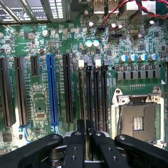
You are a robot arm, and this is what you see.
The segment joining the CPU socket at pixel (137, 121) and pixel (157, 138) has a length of 4.1cm.
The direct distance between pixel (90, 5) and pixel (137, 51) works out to 8.7cm.
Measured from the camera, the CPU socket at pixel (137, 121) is 19.9cm away.
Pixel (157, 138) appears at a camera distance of 20.4cm.
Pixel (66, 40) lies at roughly 18.2cm from the camera.
